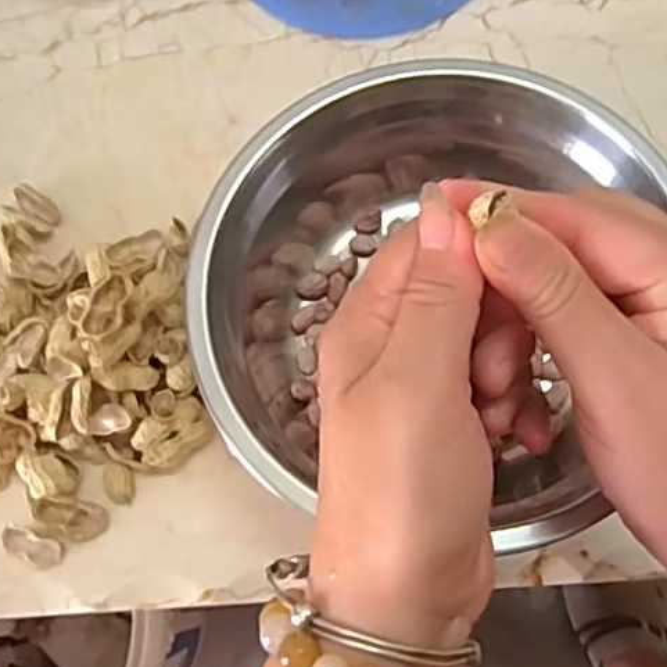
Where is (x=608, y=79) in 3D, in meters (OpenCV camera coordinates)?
(0.138, -0.128, 0.382)

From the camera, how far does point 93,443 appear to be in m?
0.339

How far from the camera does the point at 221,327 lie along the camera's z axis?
0.977ft

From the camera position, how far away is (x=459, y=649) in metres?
0.213

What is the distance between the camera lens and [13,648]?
2.445 ft

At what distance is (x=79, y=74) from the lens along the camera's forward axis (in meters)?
0.409

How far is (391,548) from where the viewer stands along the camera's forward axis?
0.618 ft

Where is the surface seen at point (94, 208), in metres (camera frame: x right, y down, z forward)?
(-0.115, -0.061, 0.381)

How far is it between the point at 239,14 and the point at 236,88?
46 millimetres

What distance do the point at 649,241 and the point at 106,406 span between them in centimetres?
22.4

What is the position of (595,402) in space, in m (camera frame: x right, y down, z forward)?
(0.067, 0.018, 0.195)

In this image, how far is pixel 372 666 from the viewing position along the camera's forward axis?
0.632 feet

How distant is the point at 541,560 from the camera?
315 millimetres

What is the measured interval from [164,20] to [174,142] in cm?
7.6

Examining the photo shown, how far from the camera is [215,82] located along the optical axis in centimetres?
40.0

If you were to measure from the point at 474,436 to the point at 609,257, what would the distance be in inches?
2.32

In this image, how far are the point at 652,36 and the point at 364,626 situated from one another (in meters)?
0.335

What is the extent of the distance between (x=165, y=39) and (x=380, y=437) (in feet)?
0.990
